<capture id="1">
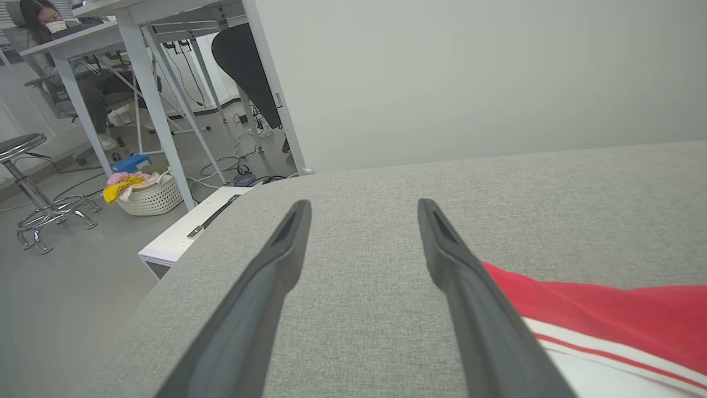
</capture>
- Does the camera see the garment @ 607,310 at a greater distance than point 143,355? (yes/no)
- No.
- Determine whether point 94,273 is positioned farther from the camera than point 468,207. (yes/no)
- Yes.
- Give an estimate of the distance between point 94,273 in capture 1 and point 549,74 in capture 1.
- Approximately 62.5 in.
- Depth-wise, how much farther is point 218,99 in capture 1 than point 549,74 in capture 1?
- Approximately 81.6 in.
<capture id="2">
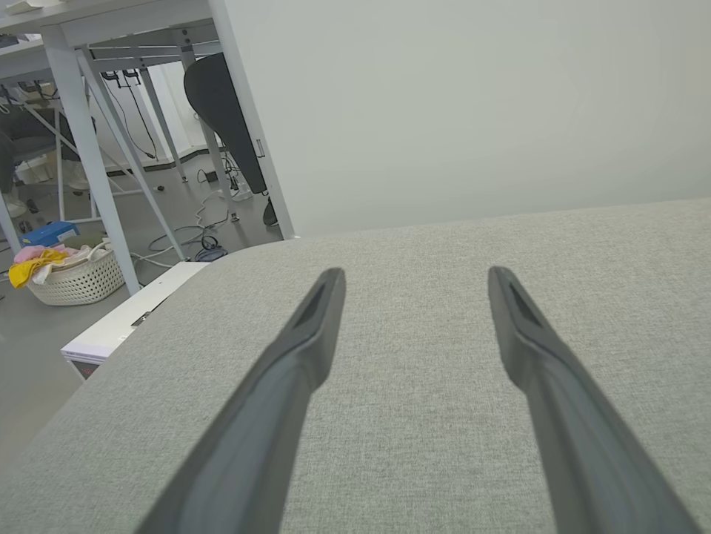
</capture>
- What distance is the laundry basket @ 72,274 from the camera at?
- Approximately 48.8 in.
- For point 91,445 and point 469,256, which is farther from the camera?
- Point 469,256.
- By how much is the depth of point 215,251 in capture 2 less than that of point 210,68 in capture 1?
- 41.7 in.
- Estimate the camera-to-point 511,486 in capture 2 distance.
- Approximately 7.6 in.
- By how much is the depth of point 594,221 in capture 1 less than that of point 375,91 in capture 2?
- 14.7 in.
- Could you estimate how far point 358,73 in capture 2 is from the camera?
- Approximately 24.4 in.
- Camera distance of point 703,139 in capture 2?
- Approximately 21.7 in.
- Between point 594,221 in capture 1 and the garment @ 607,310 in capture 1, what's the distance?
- Approximately 4.4 in.
